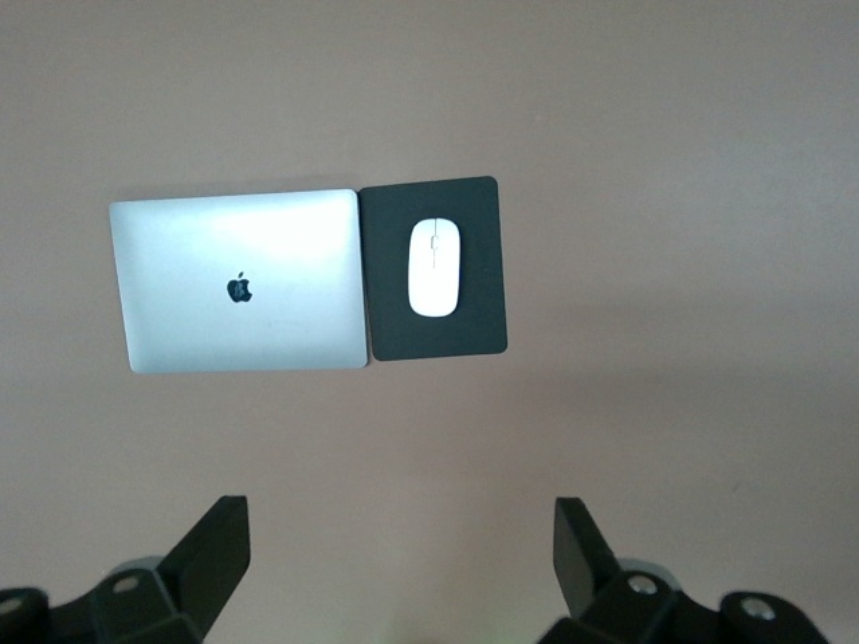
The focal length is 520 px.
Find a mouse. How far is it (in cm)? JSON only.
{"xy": [434, 267], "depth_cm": 59.8}
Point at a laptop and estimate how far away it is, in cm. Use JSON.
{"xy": [240, 278], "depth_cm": 62.3}
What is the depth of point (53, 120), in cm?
61.6
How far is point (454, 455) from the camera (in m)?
0.653
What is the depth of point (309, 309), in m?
0.623
